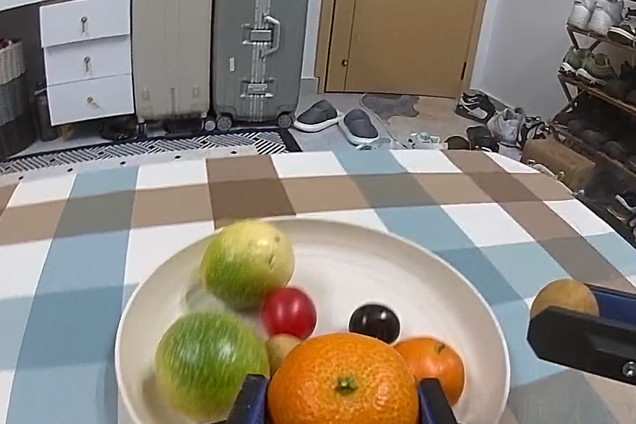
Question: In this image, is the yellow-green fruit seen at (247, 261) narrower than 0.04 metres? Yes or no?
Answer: no

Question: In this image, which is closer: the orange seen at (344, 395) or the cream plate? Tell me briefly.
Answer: Looks like the orange.

